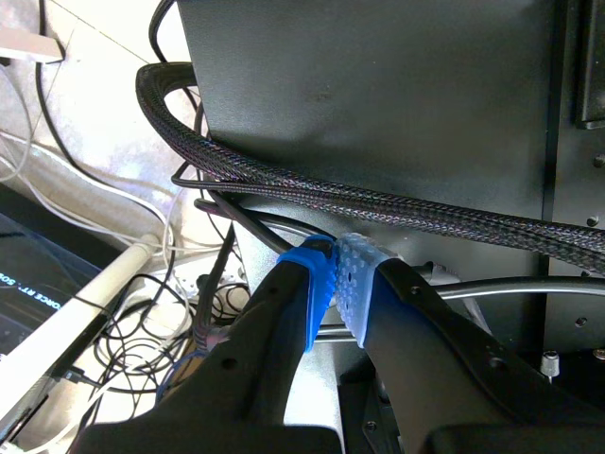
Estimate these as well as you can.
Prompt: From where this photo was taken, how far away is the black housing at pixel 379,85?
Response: About 0.155 meters.

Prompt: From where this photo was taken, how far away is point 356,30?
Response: About 0.146 meters.

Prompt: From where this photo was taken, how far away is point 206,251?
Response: About 1.004 meters.

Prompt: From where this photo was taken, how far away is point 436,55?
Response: About 0.150 meters.

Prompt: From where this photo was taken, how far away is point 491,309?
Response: About 0.205 meters.

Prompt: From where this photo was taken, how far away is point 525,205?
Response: About 0.177 meters.

